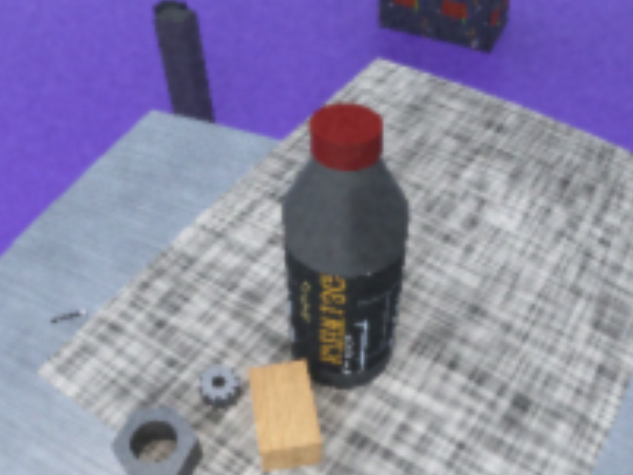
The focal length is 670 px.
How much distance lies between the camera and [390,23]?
8.367 feet

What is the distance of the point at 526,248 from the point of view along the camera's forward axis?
1.407 feet

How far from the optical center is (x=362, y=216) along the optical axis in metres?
0.28

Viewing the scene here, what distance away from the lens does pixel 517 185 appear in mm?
475

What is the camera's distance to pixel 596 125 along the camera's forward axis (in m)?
2.13

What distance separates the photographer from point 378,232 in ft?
0.92

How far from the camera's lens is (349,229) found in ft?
0.91

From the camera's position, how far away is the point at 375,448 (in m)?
0.33

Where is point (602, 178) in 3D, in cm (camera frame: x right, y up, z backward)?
(22.0, 5.1, -48.3)

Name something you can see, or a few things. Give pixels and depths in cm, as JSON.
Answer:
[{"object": "gear", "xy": [219, 387], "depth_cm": 35.2}, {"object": "nut", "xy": [147, 435], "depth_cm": 32.1}, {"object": "bottle", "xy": [343, 251], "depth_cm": 27.9}, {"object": "block", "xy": [286, 416], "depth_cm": 31.5}]

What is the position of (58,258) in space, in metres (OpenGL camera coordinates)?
(-0.174, -0.011, -0.429)
